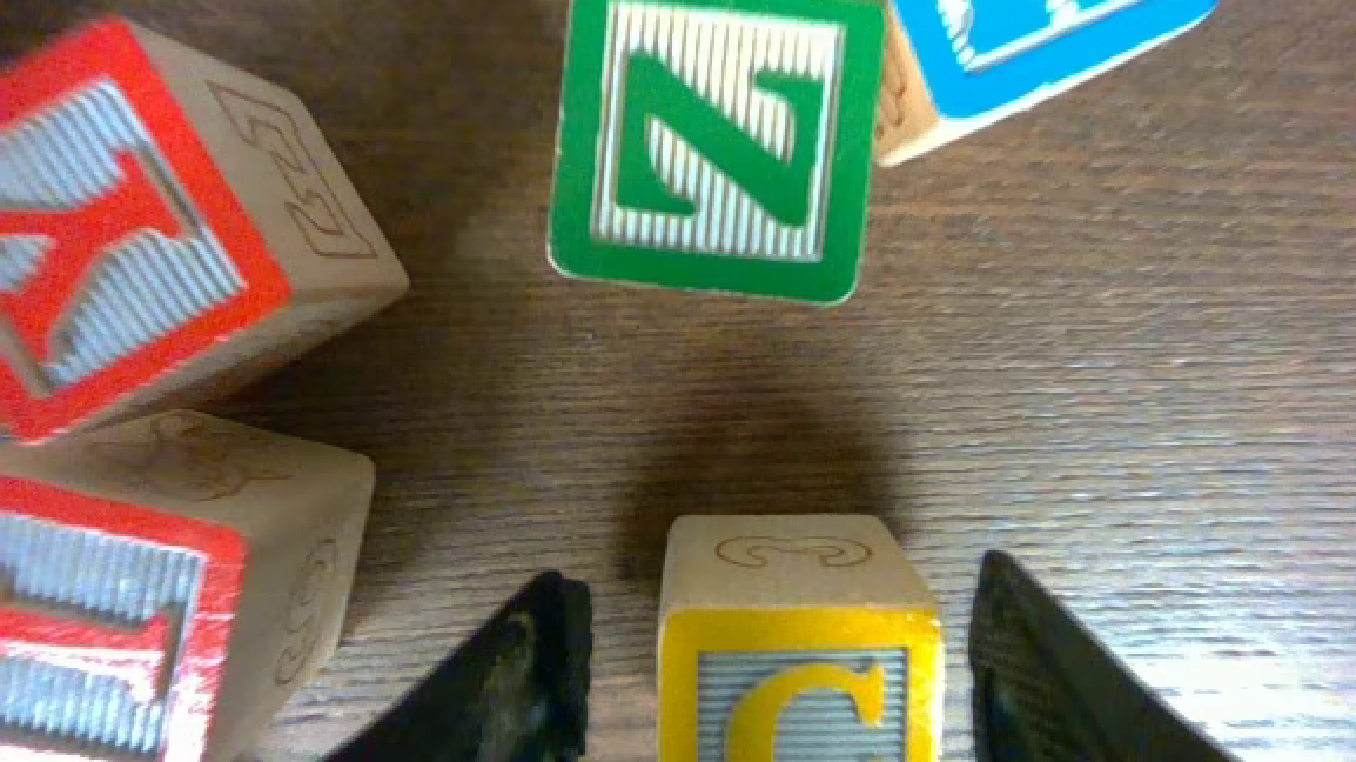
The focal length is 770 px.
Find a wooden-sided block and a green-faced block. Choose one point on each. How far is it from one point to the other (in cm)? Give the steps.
Wooden-sided block: pixel (802, 636), depth ≈ 7.8 cm
Green-faced block: pixel (722, 67), depth ≈ 7.3 cm
Difference across the image ≈ 5.7 cm
Depth difference = 7.8 - 7.3 = 0.5 cm
Straight-line distance = sqrt(difference across the image^2 + depth difference^2) = sqrt(5.7^2 + 0.5^2) = 5.7 cm
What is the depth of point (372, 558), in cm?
10.6
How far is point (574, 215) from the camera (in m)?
0.07
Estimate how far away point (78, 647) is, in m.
0.07
